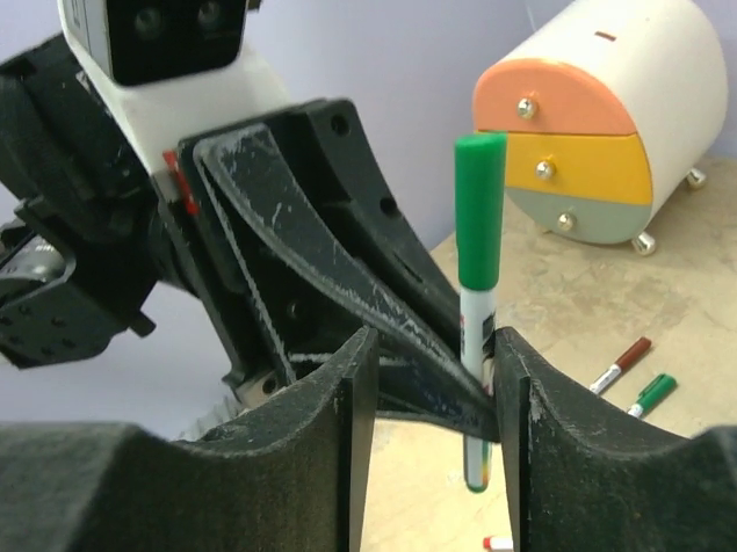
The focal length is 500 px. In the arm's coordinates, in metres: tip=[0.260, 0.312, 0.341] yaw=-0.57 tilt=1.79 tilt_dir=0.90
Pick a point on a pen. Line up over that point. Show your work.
Pen: pixel (481, 147)
Spot straight below the gripper: (436, 338)
Error right in the picture ≈ 0.036 m
Error up in the picture ≈ -0.004 m
Picture right, in the arm's axes = (cos(yaw), sin(yaw)) = (cos(-0.57), sin(-0.57)) = (0.842, -0.540)
Picture up, in the arm's axes = (-sin(yaw), cos(yaw)) = (0.540, 0.842)
Move = error right * picture right + error up * picture up = 0.036 * (0.842, -0.540) + (-0.004) * (0.540, 0.842) = (0.028, -0.023) m
Target = tip + move = (0.260, 0.312) + (0.028, -0.023) = (0.288, 0.289) m
Distance to move = sqrt(0.028^2 + (-0.023)^2) = 0.036 m
Lined up to begin with (within 0.02 m)? 0.036 >= 0.02, so no
